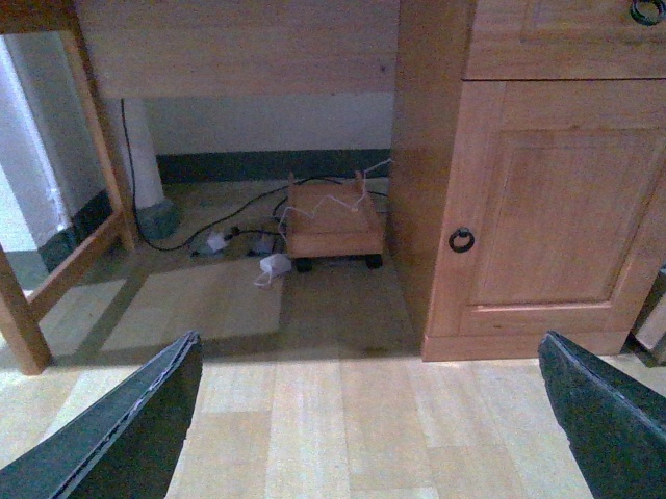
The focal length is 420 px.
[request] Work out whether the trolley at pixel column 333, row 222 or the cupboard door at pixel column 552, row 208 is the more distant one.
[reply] the trolley
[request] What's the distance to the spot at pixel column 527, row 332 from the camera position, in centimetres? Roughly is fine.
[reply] ~79 centimetres
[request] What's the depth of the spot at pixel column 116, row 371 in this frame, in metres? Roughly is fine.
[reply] ~0.80 metres
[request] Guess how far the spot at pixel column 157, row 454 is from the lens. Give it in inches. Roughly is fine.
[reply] ~3 inches
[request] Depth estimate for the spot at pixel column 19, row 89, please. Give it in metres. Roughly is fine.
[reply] ~0.88 metres
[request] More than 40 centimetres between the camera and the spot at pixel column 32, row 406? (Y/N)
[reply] Y
